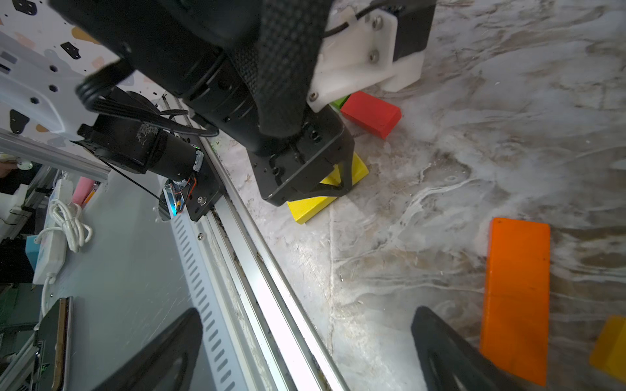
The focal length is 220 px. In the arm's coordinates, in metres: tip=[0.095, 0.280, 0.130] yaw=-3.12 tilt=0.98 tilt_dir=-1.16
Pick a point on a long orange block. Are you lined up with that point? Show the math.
Long orange block: pixel (514, 297)
Where the gripper would land if lowered vertically: (376, 309)
Error right in the image ~ 0.091 m
Error up in the image ~ 0.009 m
Image right, in the arm's axes = (cos(yaw), sin(yaw)) = (cos(-3.12), sin(-3.12)) = (-1.000, -0.022)
Image up, in the arm's axes = (-sin(yaw), cos(yaw)) = (0.022, -1.000)
Move = error right * image right + error up * image up = 0.091 * (-1.000, -0.022) + 0.009 * (0.022, -1.000) = (-0.091, -0.011) m
Goal = tip + move = (0.095, 0.280) + (-0.091, -0.011) = (0.004, 0.269) m
Length of the move = sqrt((-0.091)**2 + (-0.011)**2) = 0.092 m
Lined up (within 0.02 m)? 0.092 >= 0.02, so no
